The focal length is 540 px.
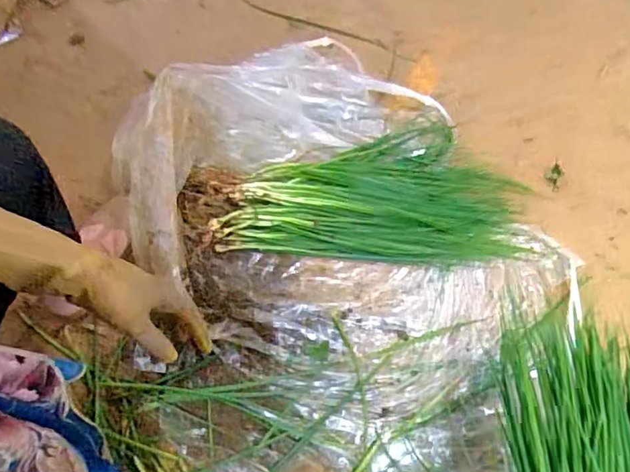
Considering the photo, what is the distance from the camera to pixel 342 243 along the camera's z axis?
2.926ft

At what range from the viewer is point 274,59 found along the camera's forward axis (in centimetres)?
92.6

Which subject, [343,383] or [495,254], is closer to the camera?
[343,383]

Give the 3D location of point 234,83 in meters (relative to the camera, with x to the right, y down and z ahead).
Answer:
(-0.134, -0.255, 0.902)

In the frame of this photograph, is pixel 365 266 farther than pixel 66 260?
Yes

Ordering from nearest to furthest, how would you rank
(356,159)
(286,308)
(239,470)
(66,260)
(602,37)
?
(66,260), (239,470), (286,308), (356,159), (602,37)

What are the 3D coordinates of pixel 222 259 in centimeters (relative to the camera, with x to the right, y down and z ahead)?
(-15.2, 3.8, 88.0)

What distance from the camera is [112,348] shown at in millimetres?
836

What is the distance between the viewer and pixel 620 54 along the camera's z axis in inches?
45.17

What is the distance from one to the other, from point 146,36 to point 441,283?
80.8cm

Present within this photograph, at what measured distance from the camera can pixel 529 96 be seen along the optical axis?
1.012m

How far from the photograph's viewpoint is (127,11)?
1152 mm

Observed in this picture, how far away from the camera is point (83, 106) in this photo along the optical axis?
3.608ft

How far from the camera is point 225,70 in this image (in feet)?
2.903

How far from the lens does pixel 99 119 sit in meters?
1.099

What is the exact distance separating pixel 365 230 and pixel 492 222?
23.0 cm

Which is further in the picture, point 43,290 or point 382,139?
point 382,139

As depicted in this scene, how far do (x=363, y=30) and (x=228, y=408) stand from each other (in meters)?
0.841

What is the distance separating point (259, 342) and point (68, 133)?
0.622 m

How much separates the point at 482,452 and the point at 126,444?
503mm

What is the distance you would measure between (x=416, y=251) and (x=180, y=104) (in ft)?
1.504

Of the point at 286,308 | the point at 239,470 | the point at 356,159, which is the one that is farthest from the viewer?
the point at 356,159

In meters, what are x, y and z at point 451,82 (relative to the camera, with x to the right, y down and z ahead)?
(0.261, -0.293, 1.025)
